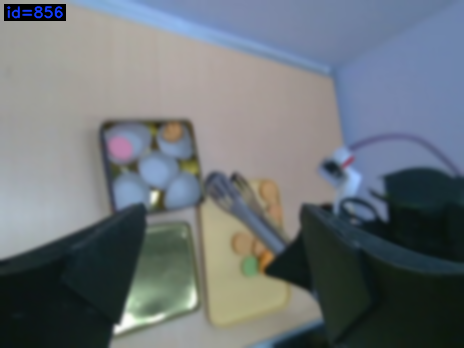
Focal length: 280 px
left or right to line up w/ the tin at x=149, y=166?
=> Left
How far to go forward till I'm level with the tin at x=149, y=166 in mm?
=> About 268 mm
